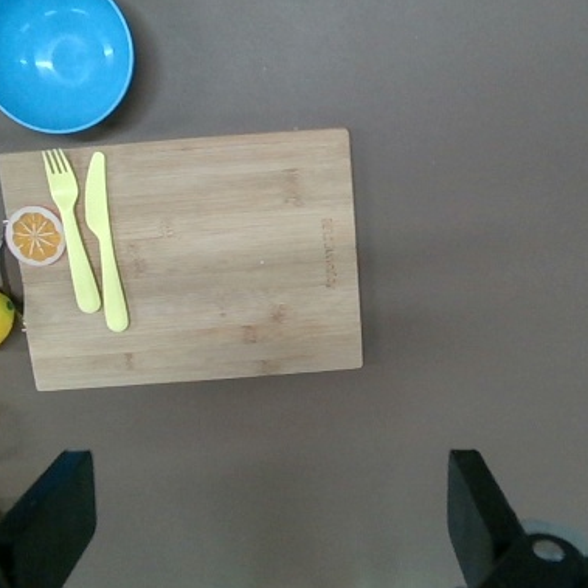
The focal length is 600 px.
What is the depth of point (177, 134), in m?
0.57
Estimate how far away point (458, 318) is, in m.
0.61
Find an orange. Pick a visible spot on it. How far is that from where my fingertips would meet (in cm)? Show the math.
Where the fingertips would meet: pixel (272, 463), depth ≈ 16.4 cm
Orange: pixel (34, 233), depth ≈ 56.5 cm
Ahead = object depth - fingertip depth = 56.5 - 16.4 = 40.1 cm
Right of the fingertips ≈ -25.0 cm
Down from the fingertips ≈ -6.5 cm
Total distance = sqrt(ahead^2 + right^2 + down^2) = sqrt(40.1^2 + (-25.0)^2 + (-6.5)^2) = 47.7 cm
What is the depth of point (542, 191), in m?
0.59
